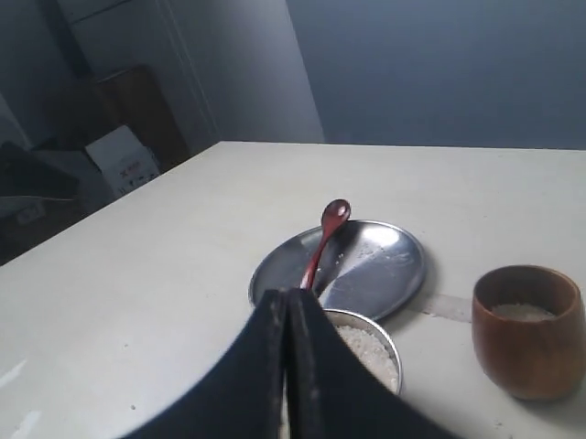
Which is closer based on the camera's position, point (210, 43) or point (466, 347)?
point (466, 347)

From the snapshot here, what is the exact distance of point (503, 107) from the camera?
885mm

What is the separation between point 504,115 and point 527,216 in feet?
1.42

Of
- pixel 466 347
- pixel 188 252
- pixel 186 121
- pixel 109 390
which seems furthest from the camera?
pixel 186 121

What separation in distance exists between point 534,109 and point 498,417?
683mm

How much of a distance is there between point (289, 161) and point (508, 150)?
406 mm

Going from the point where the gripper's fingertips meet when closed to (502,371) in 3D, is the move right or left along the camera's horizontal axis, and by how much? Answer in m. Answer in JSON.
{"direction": "right", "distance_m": 0.145}

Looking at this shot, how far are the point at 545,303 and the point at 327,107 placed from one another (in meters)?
1.00

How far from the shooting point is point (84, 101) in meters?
2.26

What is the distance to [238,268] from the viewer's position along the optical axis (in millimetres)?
607

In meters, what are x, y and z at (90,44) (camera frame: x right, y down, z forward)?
(-1.099, -0.856, 2.483)

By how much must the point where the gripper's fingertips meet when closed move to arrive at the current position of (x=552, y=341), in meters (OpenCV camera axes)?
(0.165, 0.057, 0.167)

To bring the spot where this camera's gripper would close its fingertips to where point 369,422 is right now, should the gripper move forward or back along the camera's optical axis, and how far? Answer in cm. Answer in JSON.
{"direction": "back", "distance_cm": 5.8}

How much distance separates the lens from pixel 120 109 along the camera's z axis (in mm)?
2198

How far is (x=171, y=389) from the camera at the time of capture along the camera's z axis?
44.4 cm

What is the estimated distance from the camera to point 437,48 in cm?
92.8

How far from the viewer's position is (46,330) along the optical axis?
2.024ft

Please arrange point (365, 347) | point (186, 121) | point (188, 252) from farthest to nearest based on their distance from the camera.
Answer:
point (186, 121), point (188, 252), point (365, 347)

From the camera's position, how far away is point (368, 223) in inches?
23.02

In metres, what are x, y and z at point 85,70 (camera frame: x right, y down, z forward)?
(-1.138, -0.720, 2.512)

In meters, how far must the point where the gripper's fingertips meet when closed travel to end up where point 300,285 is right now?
0.40

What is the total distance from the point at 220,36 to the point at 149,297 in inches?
52.94

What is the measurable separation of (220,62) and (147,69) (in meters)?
0.63

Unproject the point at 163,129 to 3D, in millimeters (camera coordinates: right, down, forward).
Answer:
(-666, -372, 2346)

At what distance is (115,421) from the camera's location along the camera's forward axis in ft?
1.41

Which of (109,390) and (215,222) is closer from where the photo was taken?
(109,390)
